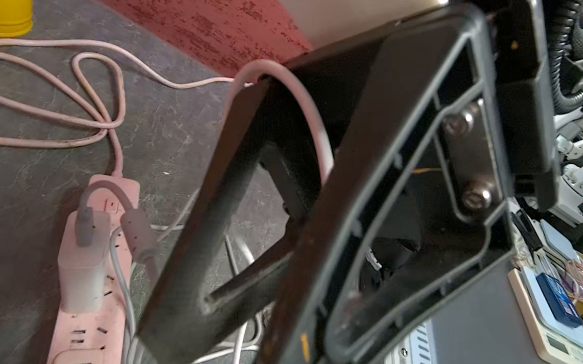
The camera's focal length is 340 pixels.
Q1. Distance, the white charger at [82, 266] to pixel [159, 138]?
A. 0.13 meters B. 0.26 meters
A1. B

Q2. Distance, pixel [231, 10] to pixel [113, 340]?
A. 0.57 meters B. 0.27 meters C. 1.22 meters D. 0.13 meters
A2. A

Q3. Distance, pixel [356, 118] to pixel [97, 75]?
A. 0.33 meters B. 0.82 meters C. 0.52 meters
A3. C

